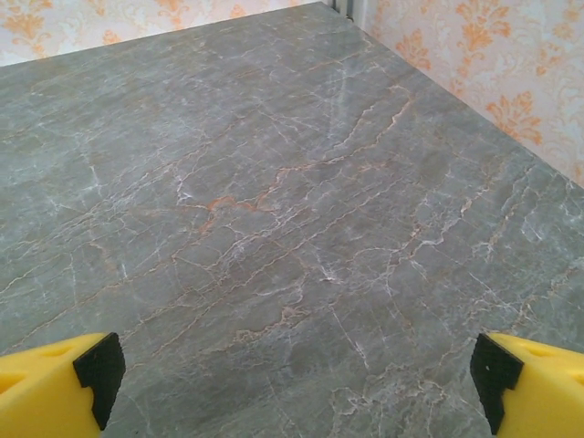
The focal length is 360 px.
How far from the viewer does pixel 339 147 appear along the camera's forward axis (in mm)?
246

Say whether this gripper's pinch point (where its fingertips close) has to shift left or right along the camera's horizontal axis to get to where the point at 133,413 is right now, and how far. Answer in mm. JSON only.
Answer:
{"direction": "left", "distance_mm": 65}

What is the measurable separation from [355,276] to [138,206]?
135 millimetres

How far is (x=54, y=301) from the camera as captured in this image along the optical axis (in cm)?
17.5

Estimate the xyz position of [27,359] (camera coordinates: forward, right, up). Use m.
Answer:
(0.074, -0.056, -0.030)

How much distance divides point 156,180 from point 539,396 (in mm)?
219

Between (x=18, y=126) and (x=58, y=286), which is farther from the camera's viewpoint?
(x=18, y=126)

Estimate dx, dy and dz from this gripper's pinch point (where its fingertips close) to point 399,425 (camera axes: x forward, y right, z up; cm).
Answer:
(4.4, 4.0, -4.6)

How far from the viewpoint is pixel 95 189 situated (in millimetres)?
225

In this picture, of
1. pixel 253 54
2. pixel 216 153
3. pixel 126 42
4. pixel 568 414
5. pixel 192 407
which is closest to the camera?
pixel 568 414

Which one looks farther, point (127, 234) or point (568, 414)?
point (127, 234)

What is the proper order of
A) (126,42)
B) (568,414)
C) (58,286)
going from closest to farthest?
(568,414)
(58,286)
(126,42)

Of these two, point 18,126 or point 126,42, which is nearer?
point 18,126

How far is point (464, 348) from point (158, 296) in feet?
0.48

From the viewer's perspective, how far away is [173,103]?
287mm

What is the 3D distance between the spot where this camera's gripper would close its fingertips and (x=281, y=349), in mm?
68

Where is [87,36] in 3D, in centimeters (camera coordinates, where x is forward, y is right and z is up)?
(36.7, -21.7, 18.7)

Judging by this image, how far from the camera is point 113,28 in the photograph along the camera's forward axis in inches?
14.69

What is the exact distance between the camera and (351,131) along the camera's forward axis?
0.846 ft

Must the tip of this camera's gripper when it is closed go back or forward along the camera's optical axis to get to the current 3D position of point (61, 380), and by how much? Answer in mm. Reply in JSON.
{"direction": "back", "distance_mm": 23}

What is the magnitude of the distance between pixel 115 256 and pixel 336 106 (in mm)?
190

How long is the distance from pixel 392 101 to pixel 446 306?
0.17 meters

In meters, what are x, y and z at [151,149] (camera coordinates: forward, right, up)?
(0.249, -0.102, 0.047)

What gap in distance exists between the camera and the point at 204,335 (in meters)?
0.16

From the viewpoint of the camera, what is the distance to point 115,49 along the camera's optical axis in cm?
35.3

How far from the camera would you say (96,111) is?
28.2 cm

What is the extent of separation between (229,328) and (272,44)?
29.2 centimetres
